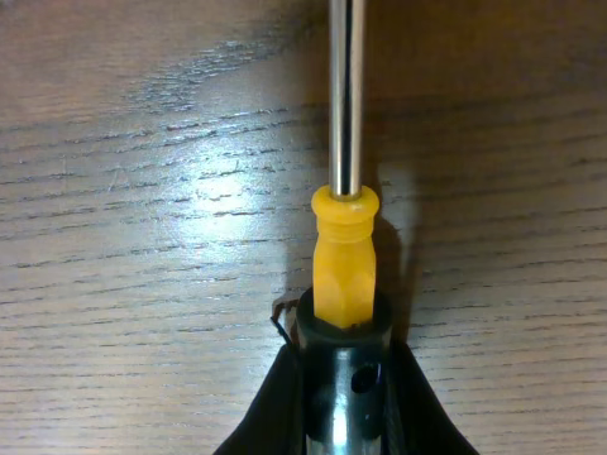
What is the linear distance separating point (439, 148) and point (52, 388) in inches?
4.93

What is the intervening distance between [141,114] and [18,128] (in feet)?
0.076

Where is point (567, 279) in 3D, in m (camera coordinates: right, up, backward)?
(0.051, -0.010, -0.075)

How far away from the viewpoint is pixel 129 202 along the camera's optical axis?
0.080 metres

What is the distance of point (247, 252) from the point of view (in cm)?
8.3

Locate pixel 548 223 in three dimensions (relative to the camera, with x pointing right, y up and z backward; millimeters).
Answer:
(43, 1, -69)

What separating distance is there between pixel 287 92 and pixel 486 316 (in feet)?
0.198

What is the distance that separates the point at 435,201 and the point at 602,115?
28mm

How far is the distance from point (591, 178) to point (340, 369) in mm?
52

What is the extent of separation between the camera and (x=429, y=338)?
0.090 metres

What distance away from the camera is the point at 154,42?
6.2 centimetres

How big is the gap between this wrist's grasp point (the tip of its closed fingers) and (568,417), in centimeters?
6.2

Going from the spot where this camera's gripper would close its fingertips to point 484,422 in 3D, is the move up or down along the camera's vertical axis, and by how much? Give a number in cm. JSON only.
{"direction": "down", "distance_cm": 1.8}

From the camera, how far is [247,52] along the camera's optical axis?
0.061 meters

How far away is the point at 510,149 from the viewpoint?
63 millimetres

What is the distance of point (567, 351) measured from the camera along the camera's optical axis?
86 mm

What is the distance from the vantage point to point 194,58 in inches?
2.47

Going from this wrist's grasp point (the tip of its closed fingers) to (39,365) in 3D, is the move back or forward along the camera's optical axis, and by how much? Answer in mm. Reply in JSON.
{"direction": "forward", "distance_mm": 22}

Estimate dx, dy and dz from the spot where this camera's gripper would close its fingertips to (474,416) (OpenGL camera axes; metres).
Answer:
(0.037, -0.015, -0.009)

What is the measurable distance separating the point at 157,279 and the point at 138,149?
31 millimetres

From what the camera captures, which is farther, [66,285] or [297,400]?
[66,285]

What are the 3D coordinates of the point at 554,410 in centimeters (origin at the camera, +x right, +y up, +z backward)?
(6.3, -4.6, -9.8)

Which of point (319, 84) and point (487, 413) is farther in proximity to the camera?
point (487, 413)

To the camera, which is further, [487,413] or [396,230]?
[487,413]

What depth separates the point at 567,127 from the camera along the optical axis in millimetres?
59
